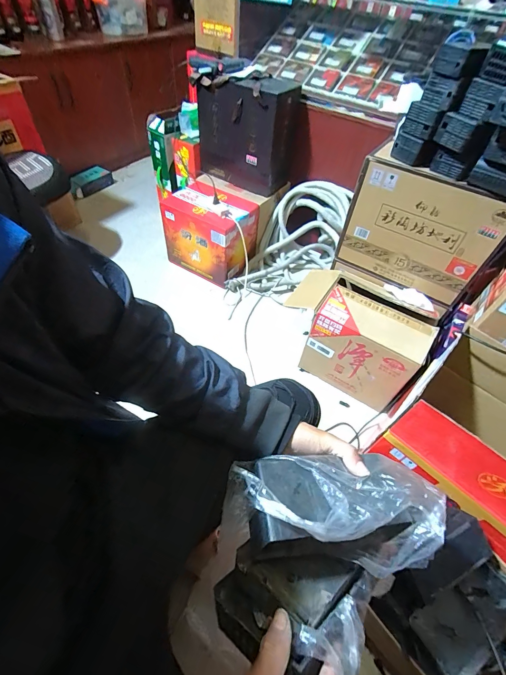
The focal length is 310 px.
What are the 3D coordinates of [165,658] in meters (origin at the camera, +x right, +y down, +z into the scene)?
(-0.086, 0.318, 0.308)

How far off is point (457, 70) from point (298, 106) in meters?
0.68

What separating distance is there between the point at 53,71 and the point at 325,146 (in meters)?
1.41

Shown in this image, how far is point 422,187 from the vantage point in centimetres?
76.9

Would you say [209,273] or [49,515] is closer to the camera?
[49,515]

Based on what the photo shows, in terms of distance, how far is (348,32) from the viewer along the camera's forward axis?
113.2cm

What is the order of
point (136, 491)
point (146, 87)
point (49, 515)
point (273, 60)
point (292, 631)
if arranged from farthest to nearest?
1. point (146, 87)
2. point (273, 60)
3. point (136, 491)
4. point (49, 515)
5. point (292, 631)

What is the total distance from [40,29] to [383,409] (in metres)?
2.11

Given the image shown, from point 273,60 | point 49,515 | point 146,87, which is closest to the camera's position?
point 49,515

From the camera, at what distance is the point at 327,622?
30.3 centimetres

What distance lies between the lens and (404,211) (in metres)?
0.83

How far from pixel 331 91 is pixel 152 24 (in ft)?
3.98

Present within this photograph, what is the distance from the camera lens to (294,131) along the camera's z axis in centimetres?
123.2

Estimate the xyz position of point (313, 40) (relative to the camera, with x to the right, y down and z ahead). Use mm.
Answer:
(228, -1122, 1175)

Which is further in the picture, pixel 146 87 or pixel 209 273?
pixel 146 87

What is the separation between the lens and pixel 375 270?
3.213 ft

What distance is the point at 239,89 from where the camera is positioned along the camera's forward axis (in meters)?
1.07

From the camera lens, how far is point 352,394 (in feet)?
3.43

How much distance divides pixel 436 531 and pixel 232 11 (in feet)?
5.25

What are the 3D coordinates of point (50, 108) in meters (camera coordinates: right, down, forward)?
(-1.023, -1.153, 1.566)

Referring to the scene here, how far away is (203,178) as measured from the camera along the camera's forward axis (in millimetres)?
1273

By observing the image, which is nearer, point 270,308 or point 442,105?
point 442,105

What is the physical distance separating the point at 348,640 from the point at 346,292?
775 millimetres
